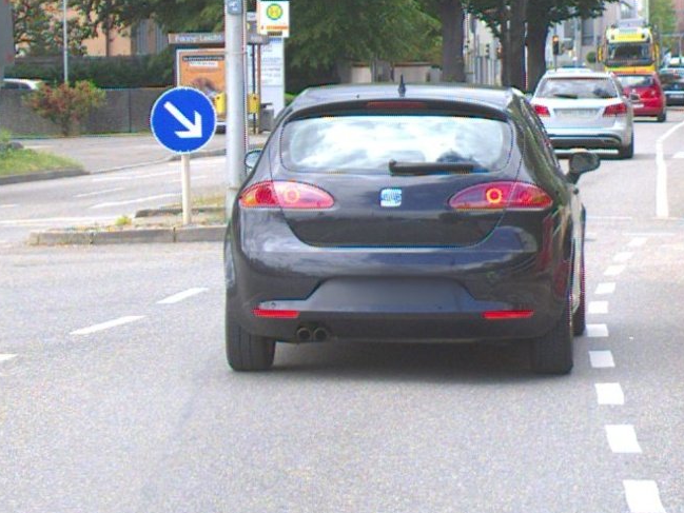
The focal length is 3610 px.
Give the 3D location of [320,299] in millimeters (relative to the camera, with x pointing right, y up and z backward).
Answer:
(-101, -202, -17032)

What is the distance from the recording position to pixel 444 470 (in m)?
13.8

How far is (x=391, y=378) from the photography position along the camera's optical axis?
1767 centimetres

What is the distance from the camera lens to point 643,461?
14.2 meters

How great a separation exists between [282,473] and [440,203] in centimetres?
362

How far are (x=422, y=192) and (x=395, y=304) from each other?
61cm

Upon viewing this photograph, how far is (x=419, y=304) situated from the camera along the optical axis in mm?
16700

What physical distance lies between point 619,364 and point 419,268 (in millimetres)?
2136

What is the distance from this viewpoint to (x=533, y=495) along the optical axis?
516 inches

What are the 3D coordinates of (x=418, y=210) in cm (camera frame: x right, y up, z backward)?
(36, 22, -1693)

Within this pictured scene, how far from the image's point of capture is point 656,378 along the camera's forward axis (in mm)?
17728

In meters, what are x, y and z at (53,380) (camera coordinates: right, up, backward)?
(-1.39, -0.59, -17.46)

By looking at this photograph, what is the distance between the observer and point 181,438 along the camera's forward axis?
14920mm

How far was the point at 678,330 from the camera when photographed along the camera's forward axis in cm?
2092

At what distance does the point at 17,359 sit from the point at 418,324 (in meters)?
2.68

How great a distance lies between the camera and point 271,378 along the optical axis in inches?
690
